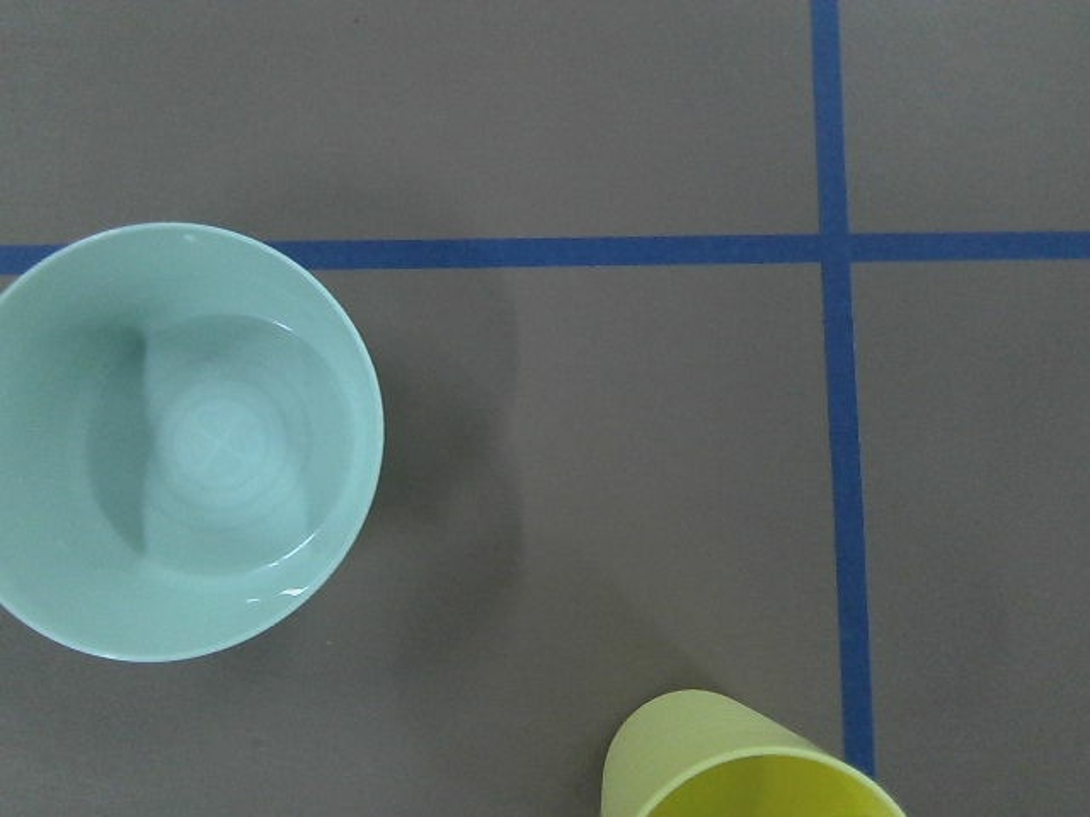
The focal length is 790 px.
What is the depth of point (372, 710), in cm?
25.2
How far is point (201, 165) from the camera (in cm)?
26.1
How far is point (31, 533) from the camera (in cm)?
22.7
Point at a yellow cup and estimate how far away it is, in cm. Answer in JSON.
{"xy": [694, 753], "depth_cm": 18.4}
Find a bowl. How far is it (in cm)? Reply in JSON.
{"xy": [191, 404], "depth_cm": 25.4}
